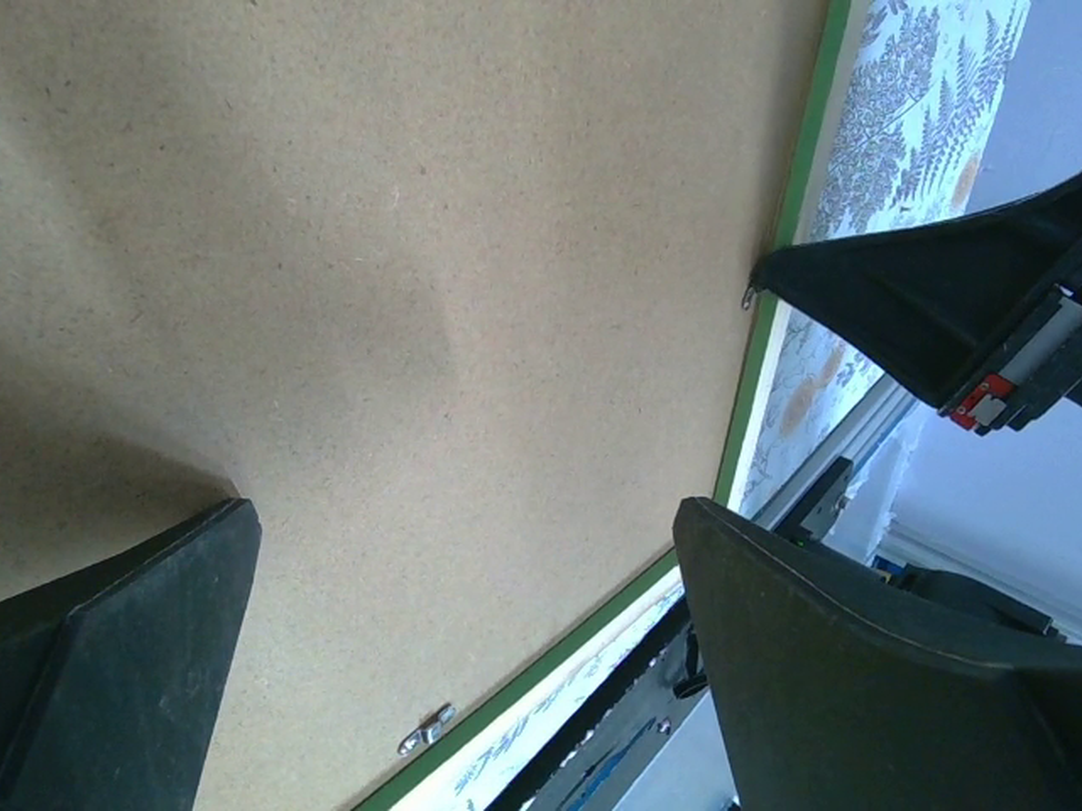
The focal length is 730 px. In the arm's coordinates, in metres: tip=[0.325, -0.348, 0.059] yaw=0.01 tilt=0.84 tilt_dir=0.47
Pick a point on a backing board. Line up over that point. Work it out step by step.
Backing board: pixel (266, 252)
Going straight down, the gripper lands at: (371, 444)
Error right in the image ≈ -0.021 m
Error up in the image ≈ 0.052 m
Image right, in the arm's axes = (cos(yaw), sin(yaw)) = (cos(0.01), sin(0.01)) = (1.000, 0.010)
Image up, in the arm's axes = (-sin(yaw), cos(yaw)) = (-0.010, 1.000)
Move = error right * image right + error up * image up = -0.021 * (1.000, 0.010) + 0.052 * (-0.010, 1.000) = (-0.022, 0.052) m
New position = tip + move = (0.325, -0.348) + (-0.022, 0.052) = (0.303, -0.296) m
Length of the move = sqrt((-0.022)^2 + 0.052^2) = 0.056 m
Lined up to begin with (within 0.02 m)? 0.056 >= 0.02, so no
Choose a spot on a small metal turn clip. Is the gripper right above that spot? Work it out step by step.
Small metal turn clip: pixel (426, 730)
Going straight down, the gripper lands at: (371, 444)
Error right in the image ≈ 0.016 m
Error up in the image ≈ -0.126 m
Image right, in the arm's axes = (cos(yaw), sin(yaw)) = (cos(0.01), sin(0.01)) = (1.000, 0.010)
Image up, in the arm's axes = (-sin(yaw), cos(yaw)) = (-0.010, 1.000)
Move = error right * image right + error up * image up = 0.016 * (1.000, 0.010) + (-0.126) * (-0.010, 1.000) = (0.017, -0.126) m
New position = tip + move = (0.325, -0.348) + (0.017, -0.126) = (0.342, -0.474) m
Length of the move = sqrt(0.017^2 + (-0.126)^2) = 0.127 m
Lined up (within 0.02 m)? 0.127 >= 0.02, so no
